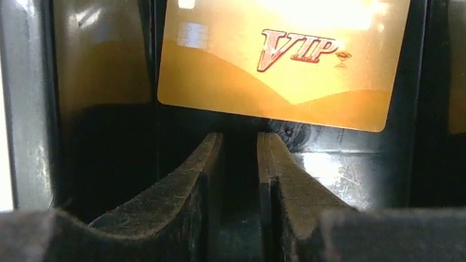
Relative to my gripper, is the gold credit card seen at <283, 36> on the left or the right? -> right
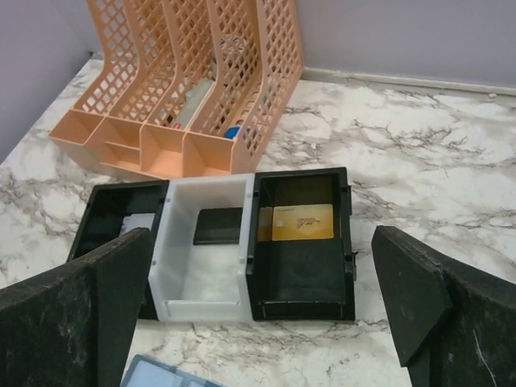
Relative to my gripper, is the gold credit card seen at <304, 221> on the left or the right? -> right
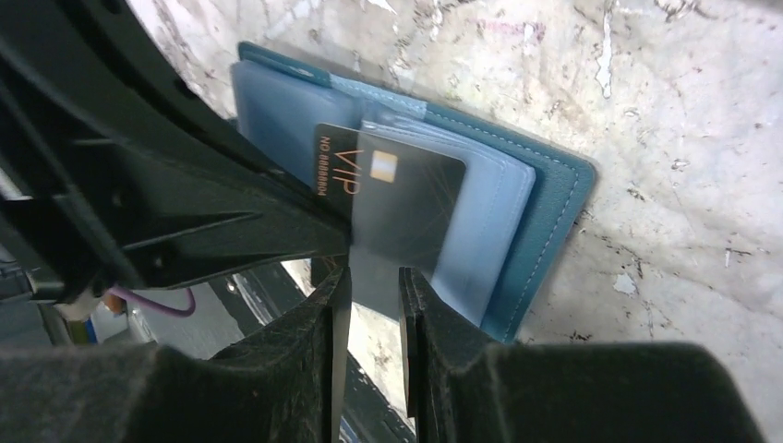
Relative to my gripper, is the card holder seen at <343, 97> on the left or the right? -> left
